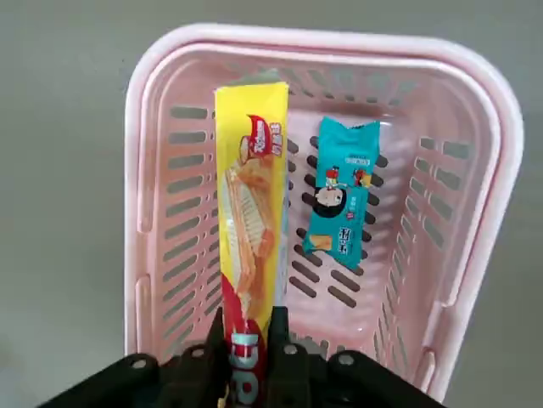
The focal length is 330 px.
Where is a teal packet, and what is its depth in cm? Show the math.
Pixel: (348, 150)
Edges: (332, 256), (351, 128)
Size in the image = sqrt((351 - 332)^2 + (256 - 128)^2) = 129 px
Actual size ≈ 11.2 cm
Depth = focal length * actual size / size in the image = 330 * 11.2 / 129 = 28.7 cm
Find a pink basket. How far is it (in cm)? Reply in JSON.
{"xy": [447, 110], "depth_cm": 17.9}
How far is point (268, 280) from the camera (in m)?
0.13
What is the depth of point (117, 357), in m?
0.45
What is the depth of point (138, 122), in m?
0.19
